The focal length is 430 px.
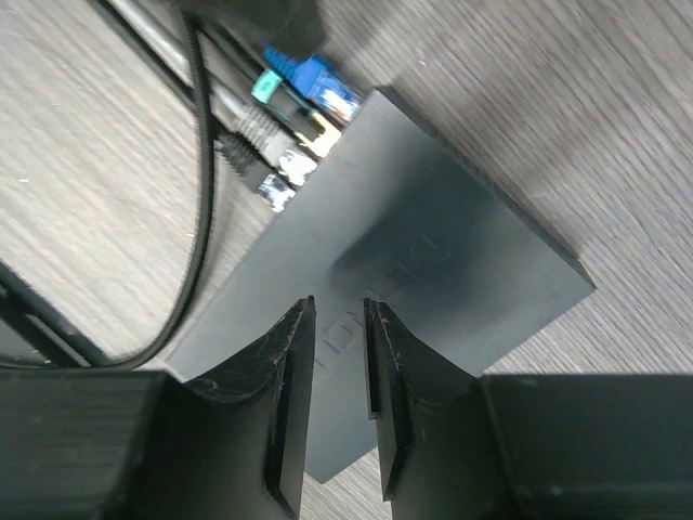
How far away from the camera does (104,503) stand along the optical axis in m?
0.030

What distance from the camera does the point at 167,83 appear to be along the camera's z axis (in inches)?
6.82

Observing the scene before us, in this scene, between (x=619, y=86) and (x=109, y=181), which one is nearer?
(x=619, y=86)

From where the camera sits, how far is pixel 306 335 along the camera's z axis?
12.1cm

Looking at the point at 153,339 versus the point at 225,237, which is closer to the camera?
the point at 225,237

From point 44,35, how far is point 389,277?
17.7cm

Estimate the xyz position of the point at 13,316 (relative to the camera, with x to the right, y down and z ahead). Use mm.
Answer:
(-209, 36, 261)

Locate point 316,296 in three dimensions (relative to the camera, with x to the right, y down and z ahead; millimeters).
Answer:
(-12, 14, 166)

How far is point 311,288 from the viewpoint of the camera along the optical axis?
0.165 m

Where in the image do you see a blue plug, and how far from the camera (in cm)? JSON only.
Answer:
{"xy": [315, 79], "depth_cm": 14.4}

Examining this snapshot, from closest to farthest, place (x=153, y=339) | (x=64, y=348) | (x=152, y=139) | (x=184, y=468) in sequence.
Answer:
1. (x=184, y=468)
2. (x=152, y=139)
3. (x=153, y=339)
4. (x=64, y=348)

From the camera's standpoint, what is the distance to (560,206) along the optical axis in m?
0.156

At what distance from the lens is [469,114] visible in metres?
0.151

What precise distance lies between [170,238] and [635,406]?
20.4 centimetres

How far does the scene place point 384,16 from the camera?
14.5 cm

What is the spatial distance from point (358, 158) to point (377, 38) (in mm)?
46

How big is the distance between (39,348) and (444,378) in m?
0.282

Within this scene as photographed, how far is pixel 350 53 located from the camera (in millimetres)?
153
